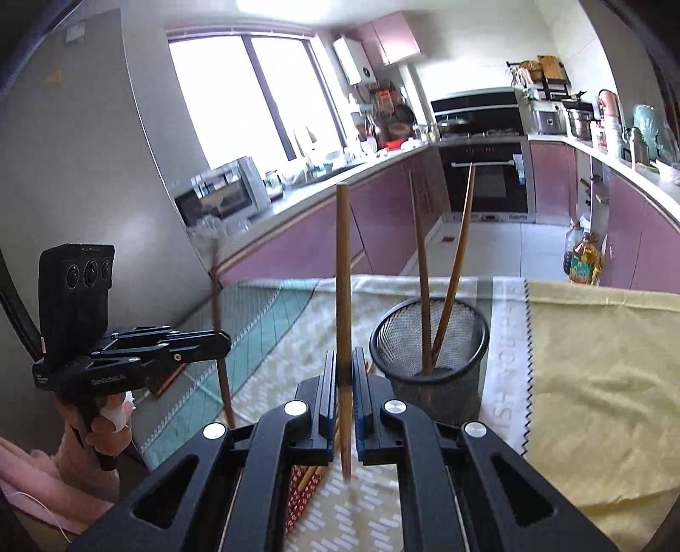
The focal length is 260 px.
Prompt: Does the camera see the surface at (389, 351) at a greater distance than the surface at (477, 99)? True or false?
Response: False

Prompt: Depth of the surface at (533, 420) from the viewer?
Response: 165 mm

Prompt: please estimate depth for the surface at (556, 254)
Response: 1358 mm

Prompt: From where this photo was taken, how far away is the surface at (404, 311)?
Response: 215 mm

